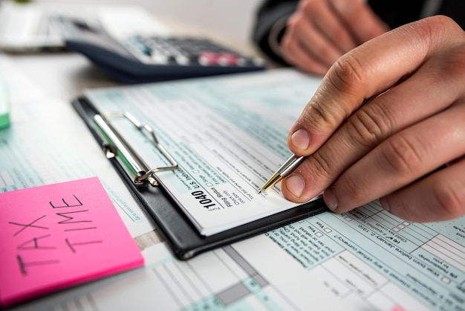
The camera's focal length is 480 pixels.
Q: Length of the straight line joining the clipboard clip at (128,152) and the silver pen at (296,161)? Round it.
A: 5 inches
